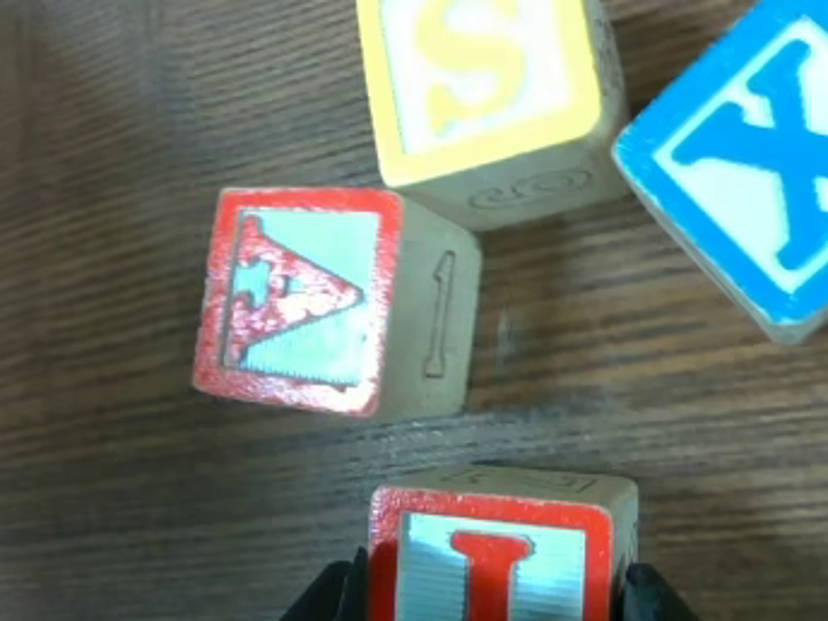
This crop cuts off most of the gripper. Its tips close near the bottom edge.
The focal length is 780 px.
In the left-right direction, the cube at column 809, row 145 is displaced from the claw by 3.4 cm to the right.
According to the wrist camera, the cube at column 809, row 145 sits relative to the claw's center line at 5.3 cm up.
The axial distance from the jaws to the cube at column 809, row 145 is 1.2 cm.
